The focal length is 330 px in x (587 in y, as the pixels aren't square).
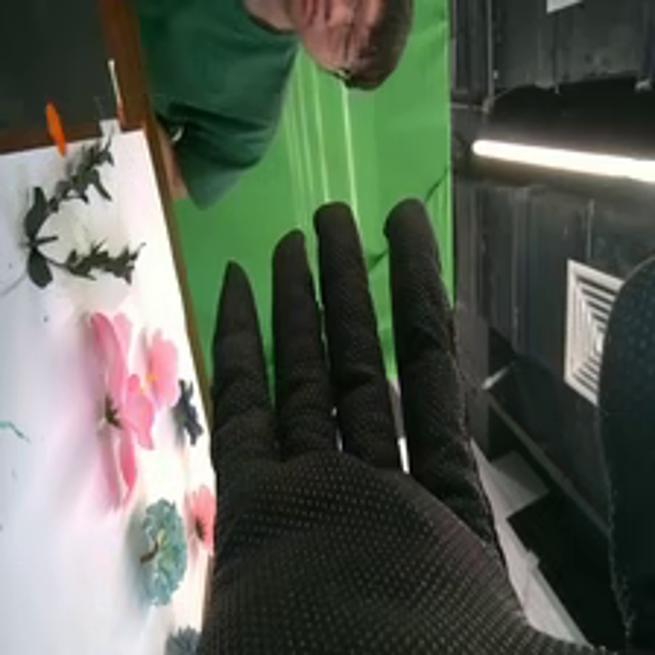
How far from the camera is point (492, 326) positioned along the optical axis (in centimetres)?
240.5

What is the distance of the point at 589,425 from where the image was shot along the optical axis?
198.5 centimetres

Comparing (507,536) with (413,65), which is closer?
(413,65)

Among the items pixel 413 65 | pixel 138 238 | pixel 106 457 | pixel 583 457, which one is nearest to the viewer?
pixel 106 457

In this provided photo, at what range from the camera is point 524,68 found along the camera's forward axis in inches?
76.57

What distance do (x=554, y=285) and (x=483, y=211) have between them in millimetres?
563

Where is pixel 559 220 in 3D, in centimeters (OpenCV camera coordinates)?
(128.9, -33.2, 184.3)

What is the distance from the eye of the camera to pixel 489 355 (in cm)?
250.3

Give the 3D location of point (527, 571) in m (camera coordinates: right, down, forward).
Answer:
(1.397, 0.982, 2.323)

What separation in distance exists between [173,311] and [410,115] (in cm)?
114.0

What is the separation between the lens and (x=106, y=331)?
23.3 centimetres

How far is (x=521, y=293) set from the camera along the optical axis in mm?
2137

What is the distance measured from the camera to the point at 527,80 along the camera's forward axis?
1941 millimetres

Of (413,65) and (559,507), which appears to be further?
(559,507)

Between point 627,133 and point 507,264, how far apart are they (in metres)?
0.762

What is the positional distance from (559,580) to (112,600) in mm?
2761

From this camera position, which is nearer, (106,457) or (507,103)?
(106,457)

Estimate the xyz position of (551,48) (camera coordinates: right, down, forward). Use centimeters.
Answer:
(120.7, -85.5, 179.3)

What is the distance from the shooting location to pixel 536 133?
1.916 metres

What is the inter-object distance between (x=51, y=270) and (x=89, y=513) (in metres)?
0.083

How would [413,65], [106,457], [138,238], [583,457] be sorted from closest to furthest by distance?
[106,457] < [138,238] < [413,65] < [583,457]

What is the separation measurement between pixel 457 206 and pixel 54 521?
270.3 centimetres

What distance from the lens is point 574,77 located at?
1703mm
